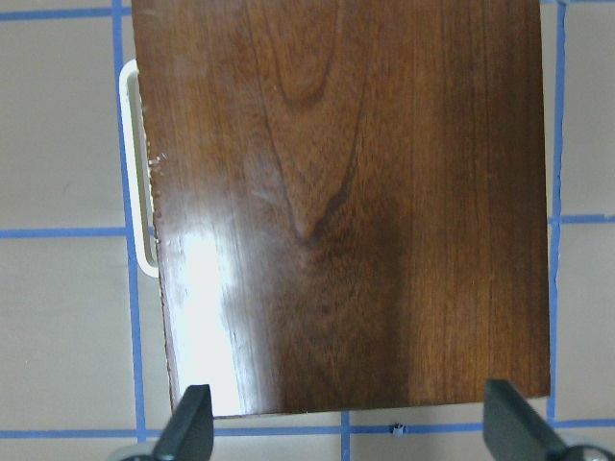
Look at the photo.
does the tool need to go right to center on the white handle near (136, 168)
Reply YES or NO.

NO

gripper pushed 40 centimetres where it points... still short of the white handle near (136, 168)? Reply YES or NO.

NO

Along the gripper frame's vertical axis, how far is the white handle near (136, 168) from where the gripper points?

up 8.5 centimetres

